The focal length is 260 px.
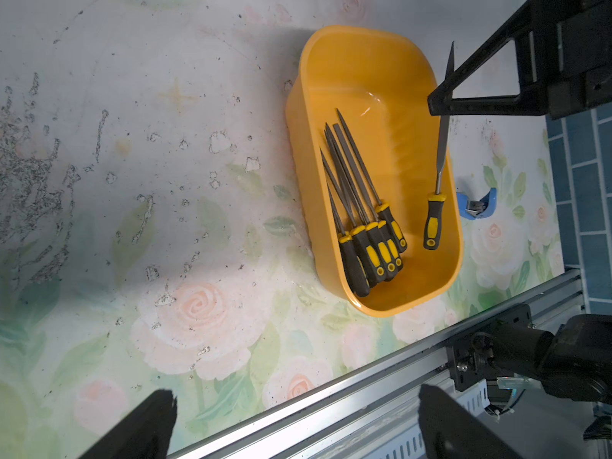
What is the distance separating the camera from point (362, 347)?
298mm

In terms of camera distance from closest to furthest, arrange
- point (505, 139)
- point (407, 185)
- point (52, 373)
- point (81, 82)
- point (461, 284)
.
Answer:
point (52, 373) → point (81, 82) → point (407, 185) → point (461, 284) → point (505, 139)

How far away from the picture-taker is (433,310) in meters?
0.352

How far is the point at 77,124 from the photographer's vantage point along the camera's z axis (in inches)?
7.68

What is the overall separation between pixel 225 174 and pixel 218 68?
9.5 centimetres

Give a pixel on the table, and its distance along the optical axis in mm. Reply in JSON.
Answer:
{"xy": [95, 198], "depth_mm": 196}

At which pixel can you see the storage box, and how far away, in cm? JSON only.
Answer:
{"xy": [366, 72], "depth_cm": 28.5}

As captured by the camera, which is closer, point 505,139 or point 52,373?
point 52,373

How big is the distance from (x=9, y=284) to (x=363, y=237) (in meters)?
0.288

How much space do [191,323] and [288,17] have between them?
30.6 cm

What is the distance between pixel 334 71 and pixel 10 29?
10.03 inches

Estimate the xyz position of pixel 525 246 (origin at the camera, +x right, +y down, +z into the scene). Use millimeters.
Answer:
(383, 29, 464)

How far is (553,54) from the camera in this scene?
0.514 ft

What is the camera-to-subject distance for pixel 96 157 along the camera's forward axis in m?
0.199

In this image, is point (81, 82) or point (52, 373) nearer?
point (52, 373)

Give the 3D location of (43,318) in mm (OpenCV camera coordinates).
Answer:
(-191, 61, 177)

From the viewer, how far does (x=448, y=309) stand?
0.365 m

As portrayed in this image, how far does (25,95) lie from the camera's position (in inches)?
7.21

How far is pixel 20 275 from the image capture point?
0.173 m
